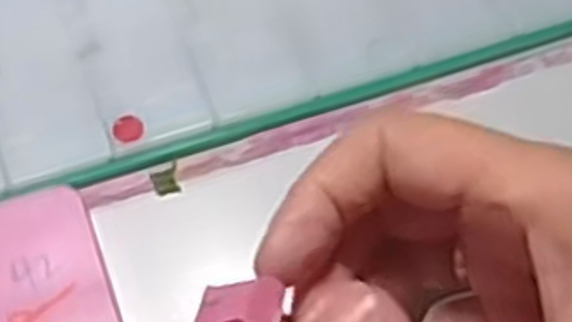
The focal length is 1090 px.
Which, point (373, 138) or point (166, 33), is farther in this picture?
point (166, 33)

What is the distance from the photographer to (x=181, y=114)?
0.384m

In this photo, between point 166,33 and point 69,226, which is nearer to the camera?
point 69,226

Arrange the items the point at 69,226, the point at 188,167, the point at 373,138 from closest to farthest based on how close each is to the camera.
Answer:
1. the point at 373,138
2. the point at 69,226
3. the point at 188,167

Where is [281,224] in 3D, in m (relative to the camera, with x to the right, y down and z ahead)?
(-0.001, 0.015, 0.253)

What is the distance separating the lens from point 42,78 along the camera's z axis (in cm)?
38.6

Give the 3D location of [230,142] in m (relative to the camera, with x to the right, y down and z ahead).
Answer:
(-0.020, -0.007, 0.387)

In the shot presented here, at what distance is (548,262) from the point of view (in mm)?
235

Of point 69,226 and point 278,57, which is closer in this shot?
point 69,226

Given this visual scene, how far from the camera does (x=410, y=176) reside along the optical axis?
251 mm

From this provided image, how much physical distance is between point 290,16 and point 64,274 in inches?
5.25

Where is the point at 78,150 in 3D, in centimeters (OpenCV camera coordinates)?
(-7.2, -0.4, 37.5)

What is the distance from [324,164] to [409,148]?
20 millimetres

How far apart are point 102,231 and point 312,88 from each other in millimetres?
91

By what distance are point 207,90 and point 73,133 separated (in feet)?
0.164

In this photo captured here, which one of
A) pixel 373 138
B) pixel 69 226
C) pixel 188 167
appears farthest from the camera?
pixel 188 167

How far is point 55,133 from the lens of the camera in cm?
37.7

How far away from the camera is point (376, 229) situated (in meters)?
0.280

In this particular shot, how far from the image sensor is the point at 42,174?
14.55 inches

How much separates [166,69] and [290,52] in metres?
0.045

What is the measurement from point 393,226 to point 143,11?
16.0cm

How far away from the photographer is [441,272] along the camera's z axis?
285 mm

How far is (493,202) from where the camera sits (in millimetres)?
240
